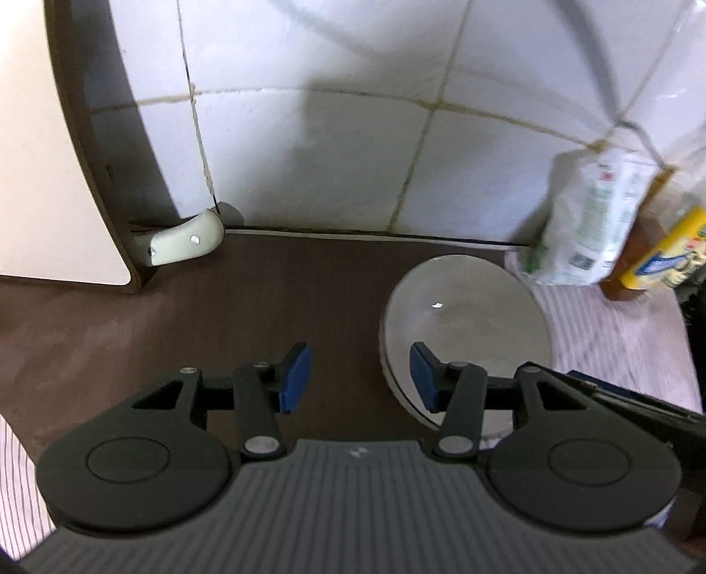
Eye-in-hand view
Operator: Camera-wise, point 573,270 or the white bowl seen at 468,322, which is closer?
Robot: It's the white bowl seen at 468,322.
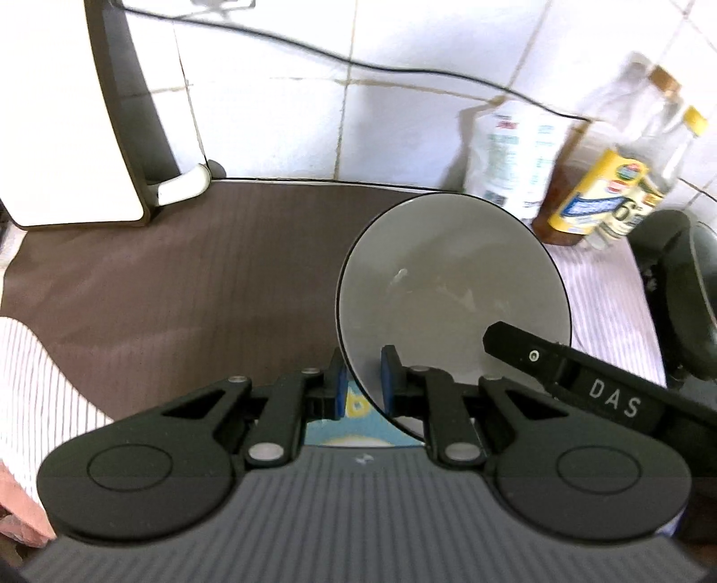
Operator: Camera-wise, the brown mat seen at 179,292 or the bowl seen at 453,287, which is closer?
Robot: It's the bowl.
